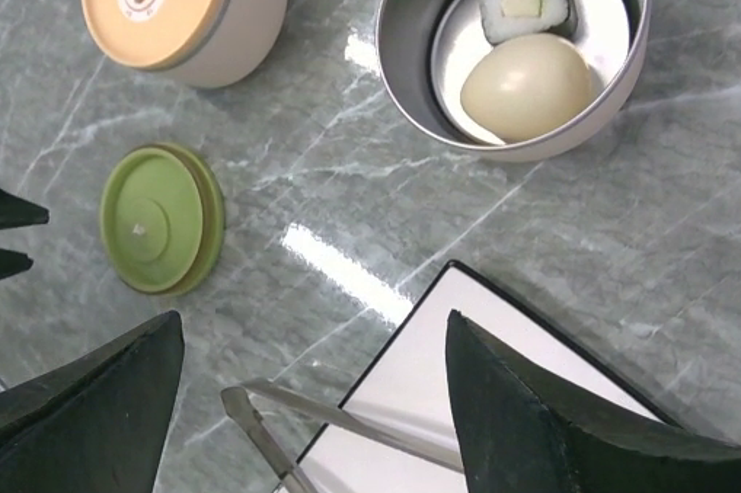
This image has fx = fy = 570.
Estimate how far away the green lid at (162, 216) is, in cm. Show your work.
Physical size: about 10.4 cm
Edge pixels: (162, 146), (162, 291)
Size in pixels = 291 - 146 = 145 px
Distance = focal length * physical size / size in pixels = 570 * 10.4 / 145 = 40.9 cm
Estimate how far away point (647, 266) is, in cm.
27.9
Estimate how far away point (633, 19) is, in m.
0.263
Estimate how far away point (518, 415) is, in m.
0.089
